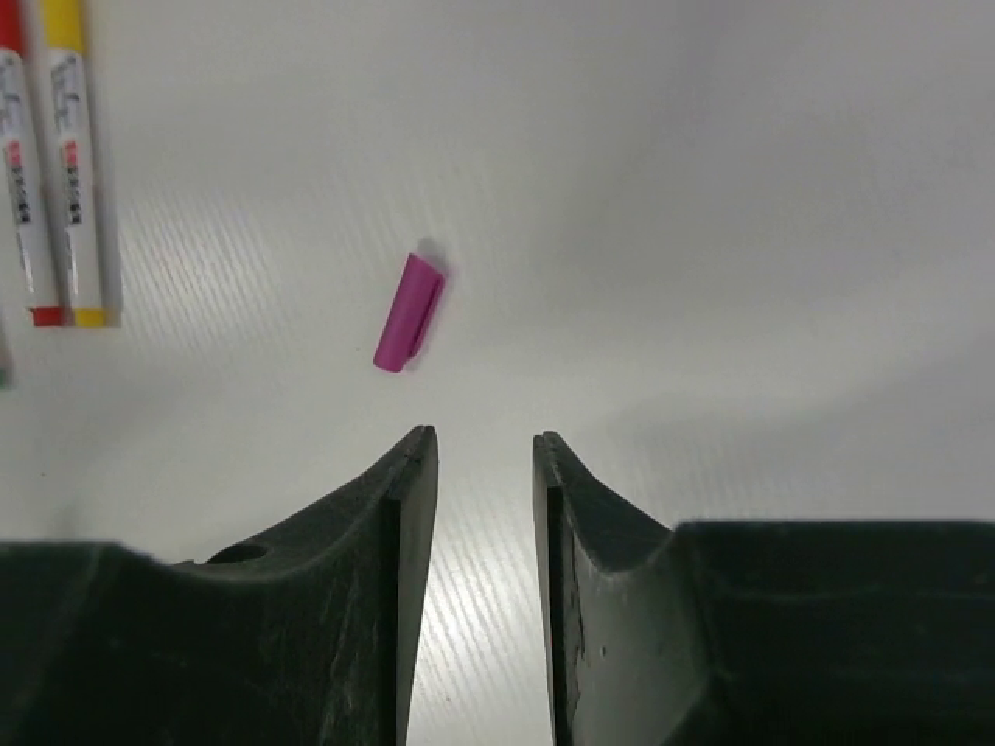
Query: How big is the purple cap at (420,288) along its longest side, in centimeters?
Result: 4 cm or so.
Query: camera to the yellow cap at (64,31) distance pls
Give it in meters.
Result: It's about 0.22 m away.
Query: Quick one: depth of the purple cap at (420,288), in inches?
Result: Its depth is about 8 in.
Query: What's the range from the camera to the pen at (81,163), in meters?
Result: Around 0.22 m.
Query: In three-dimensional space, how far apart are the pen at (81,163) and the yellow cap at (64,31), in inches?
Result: About 2 in, straight-line.
